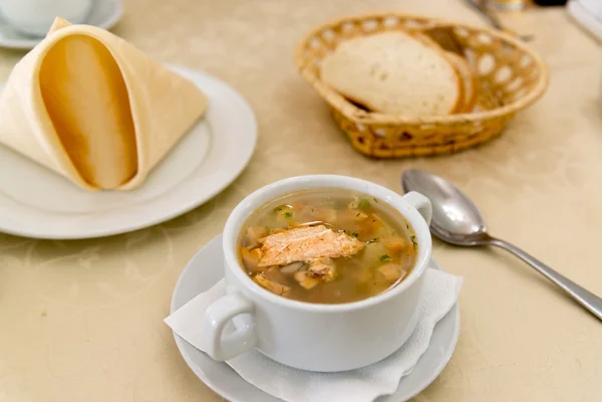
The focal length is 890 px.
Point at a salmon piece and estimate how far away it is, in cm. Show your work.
Location: (306, 245)
Edges: (261, 249), (363, 243)
Span in the image = sqrt((363 - 261)^2 + (249 - 243)^2) = 102 px
Physical span: about 5.9 cm
Depth = focal length * physical span / span in the image = 890 * 5.9 / 102 = 51.5 cm
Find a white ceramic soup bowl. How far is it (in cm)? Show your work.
Location: (315, 320)
Edges: (205, 332), (429, 257)
Span in the image = sqrt((429 - 205)^2 + (332 - 257)^2) = 236 px
Physical span: about 12.8 cm
Depth = focal length * physical span / span in the image = 890 * 12.8 / 236 = 48.3 cm
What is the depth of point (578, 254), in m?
0.613
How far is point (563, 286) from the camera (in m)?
0.570
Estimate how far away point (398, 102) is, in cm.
73.4
